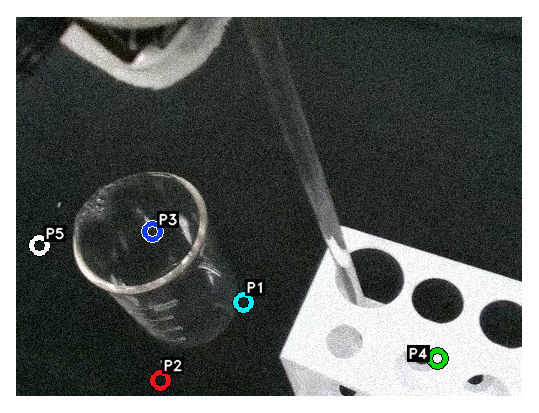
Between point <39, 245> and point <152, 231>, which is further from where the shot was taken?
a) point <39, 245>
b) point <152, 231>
a)

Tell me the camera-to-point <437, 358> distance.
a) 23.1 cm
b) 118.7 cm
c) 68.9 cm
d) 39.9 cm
a)

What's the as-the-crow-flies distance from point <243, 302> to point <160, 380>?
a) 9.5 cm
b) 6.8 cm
b)

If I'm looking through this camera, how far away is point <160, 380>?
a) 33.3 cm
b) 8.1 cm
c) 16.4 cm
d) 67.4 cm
a)

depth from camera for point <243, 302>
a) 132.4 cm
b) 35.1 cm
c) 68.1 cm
b)

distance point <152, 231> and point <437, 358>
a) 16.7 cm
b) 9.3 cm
a)

